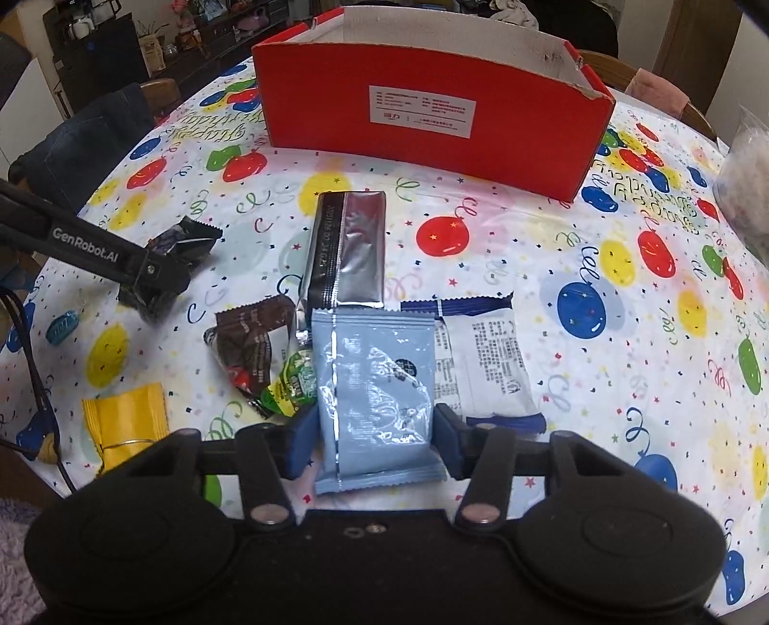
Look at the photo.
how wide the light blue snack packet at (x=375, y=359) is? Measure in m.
Close to 0.047m.
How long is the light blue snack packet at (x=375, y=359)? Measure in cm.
I'd guess 7.5cm.
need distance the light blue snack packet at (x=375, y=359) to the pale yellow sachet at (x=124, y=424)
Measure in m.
Around 0.141m.
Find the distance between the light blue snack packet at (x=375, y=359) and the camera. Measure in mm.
148mm or so.
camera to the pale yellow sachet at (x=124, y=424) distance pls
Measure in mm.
Its depth is about 153mm.
